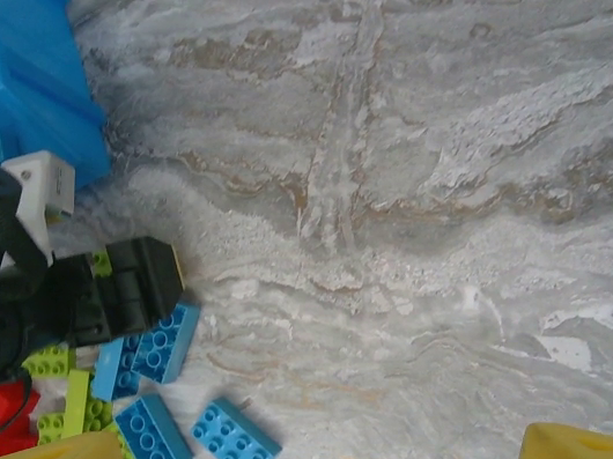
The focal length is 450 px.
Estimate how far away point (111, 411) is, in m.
0.383
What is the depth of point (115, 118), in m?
0.408
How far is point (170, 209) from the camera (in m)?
0.384
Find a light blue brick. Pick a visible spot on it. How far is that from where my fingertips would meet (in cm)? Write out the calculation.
Where the fingertips would meet: pixel (321, 448), depth ≈ 9.3 cm
Light blue brick: pixel (164, 346), depth ≈ 35.1 cm
Forward = object depth - fingertip depth = 35.1 - 9.3 = 25.8 cm
Right of the fingertips ≈ -11.9 cm
Down from the fingertips ≈ 1.8 cm
Straight-line distance = √(forward² + right² + down²) = √(25.8² + (-11.9)² + 1.8²) = 28.5 cm
